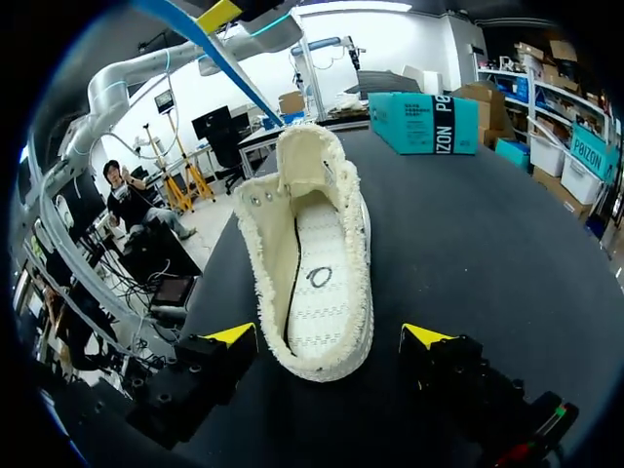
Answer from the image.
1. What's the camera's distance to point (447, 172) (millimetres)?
From the viewpoint of this photo, point (447, 172) is 327 millimetres away.
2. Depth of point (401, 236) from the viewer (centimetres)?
Point (401, 236) has a depth from the camera of 22.4 centimetres.
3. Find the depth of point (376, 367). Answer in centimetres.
From the lens, point (376, 367) is about 13.0 centimetres away.
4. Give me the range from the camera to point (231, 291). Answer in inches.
From the lens, point (231, 291) is about 8.2 inches away.
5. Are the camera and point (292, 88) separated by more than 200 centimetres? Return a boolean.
True
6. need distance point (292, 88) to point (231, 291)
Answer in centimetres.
The distance from point (292, 88) to point (231, 291) is 336.6 centimetres.
